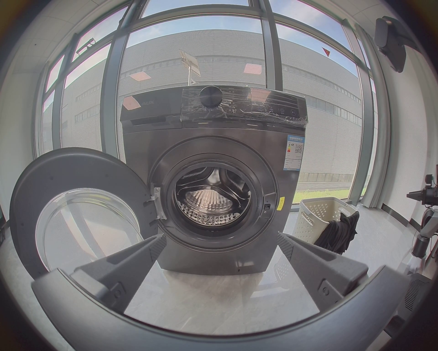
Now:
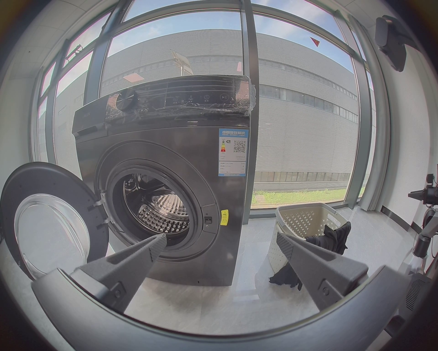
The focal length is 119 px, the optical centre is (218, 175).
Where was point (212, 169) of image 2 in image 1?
[279, 165]
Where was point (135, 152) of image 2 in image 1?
[213, 147]
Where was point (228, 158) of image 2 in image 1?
[291, 156]
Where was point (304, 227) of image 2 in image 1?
[320, 217]
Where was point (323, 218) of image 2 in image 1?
[335, 210]
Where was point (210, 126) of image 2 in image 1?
[282, 132]
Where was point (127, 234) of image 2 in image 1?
[177, 229]
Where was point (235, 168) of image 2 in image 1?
[294, 165]
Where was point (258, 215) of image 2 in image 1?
hidden
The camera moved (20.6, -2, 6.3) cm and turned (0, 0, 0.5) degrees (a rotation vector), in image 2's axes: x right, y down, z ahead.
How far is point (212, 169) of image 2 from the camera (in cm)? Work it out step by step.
In image 1: (279, 165)
Lens distortion: too large to triangulate
Estimated depth ≈ 28.4 cm
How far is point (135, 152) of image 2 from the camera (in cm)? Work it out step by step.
In image 1: (213, 147)
Lens distortion: too large to triangulate
Estimated depth ≈ 27.5 cm
